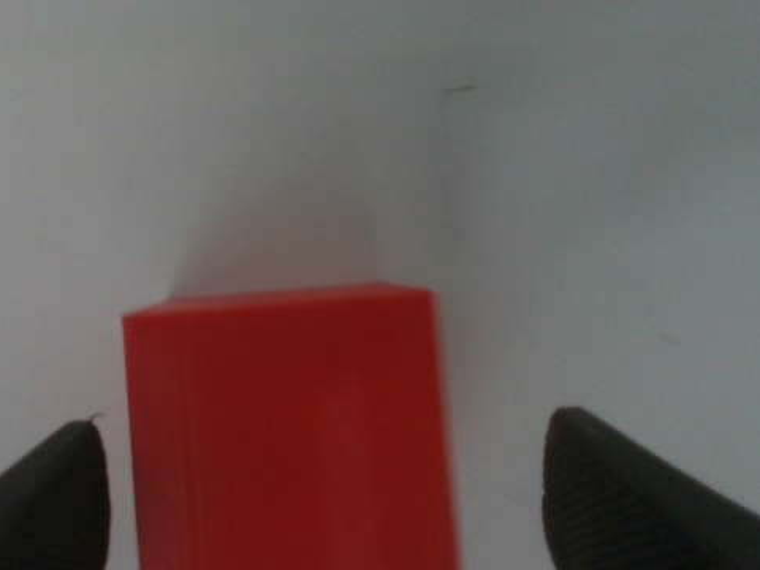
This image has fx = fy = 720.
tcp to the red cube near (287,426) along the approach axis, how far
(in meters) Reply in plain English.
0.015 m from the fingertips.
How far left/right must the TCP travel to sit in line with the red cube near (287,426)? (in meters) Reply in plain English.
Something like 0.006 m to the left.
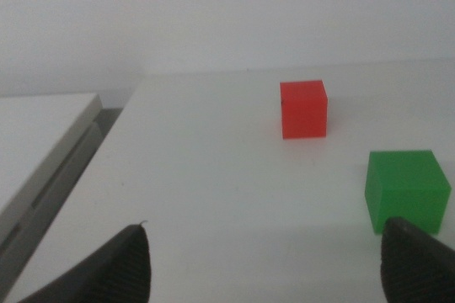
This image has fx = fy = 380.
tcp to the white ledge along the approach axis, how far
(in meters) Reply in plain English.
0.316 m from the fingertips.
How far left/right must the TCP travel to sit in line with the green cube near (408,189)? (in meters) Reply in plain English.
Something like 0.112 m to the right.
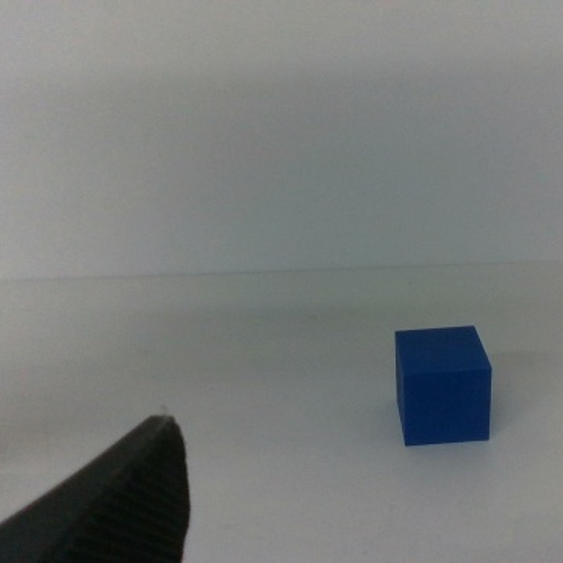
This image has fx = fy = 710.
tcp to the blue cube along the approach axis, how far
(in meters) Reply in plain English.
0.250 m from the fingertips.
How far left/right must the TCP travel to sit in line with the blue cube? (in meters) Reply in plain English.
Something like 0.036 m to the right.
